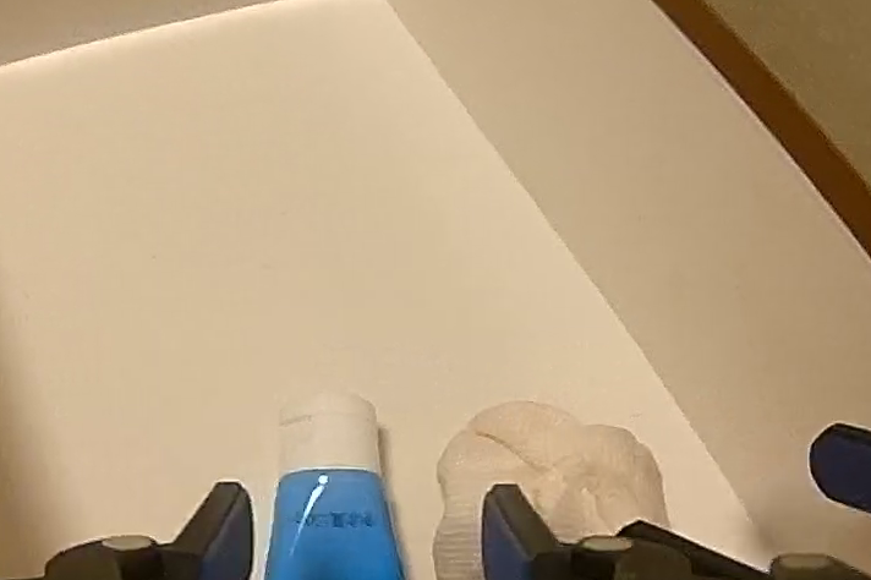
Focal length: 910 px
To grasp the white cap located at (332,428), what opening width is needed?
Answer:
27 mm
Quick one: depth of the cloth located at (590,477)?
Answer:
228 mm
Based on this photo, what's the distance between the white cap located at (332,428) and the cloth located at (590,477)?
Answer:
72 mm
